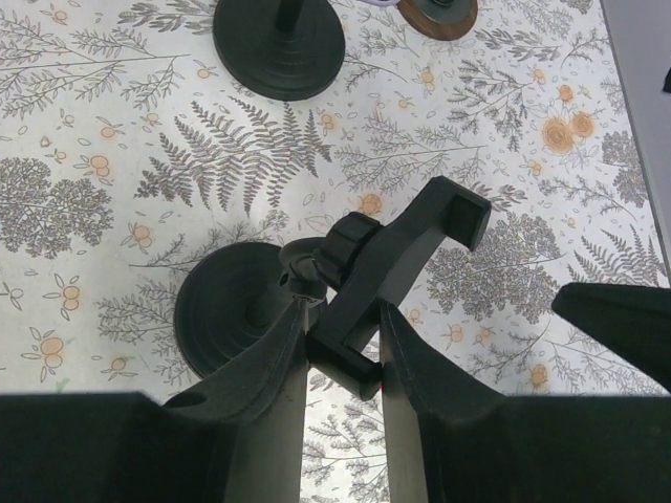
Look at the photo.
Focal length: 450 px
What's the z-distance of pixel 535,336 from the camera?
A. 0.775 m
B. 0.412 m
B. 0.412 m
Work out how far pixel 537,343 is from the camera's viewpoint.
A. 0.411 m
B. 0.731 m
A. 0.411 m
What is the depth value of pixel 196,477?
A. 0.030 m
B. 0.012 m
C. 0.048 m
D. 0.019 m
C. 0.048 m
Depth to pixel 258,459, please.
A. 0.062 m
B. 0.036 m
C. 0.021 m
A. 0.062 m
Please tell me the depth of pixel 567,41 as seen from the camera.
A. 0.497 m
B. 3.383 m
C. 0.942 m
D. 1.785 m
A. 0.497 m
